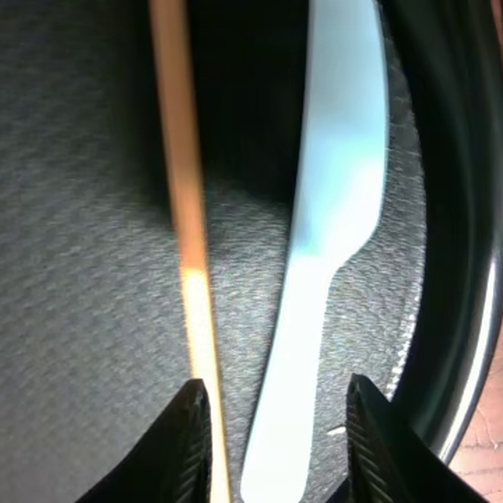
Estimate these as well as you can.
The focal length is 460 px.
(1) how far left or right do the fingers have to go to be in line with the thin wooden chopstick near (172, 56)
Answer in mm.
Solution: Roughly 28 mm left.
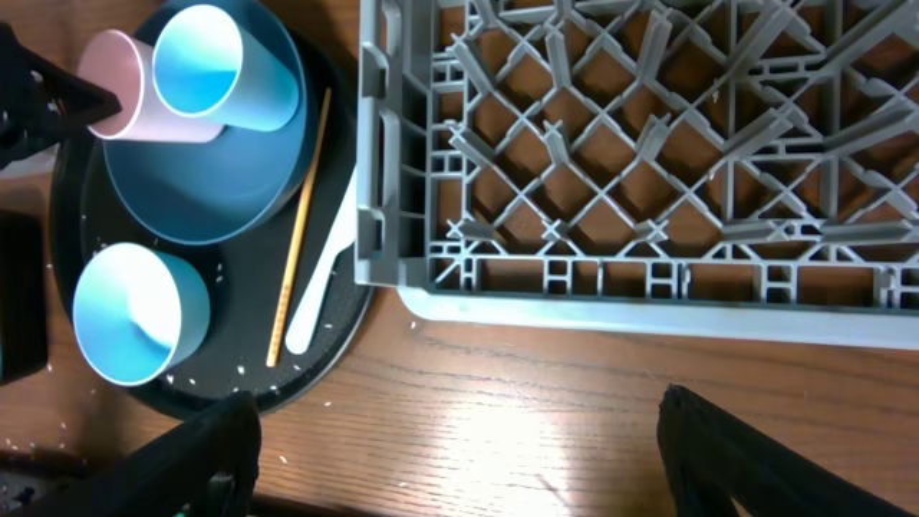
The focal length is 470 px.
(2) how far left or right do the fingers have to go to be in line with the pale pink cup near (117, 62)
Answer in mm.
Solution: Roughly 256 mm left.
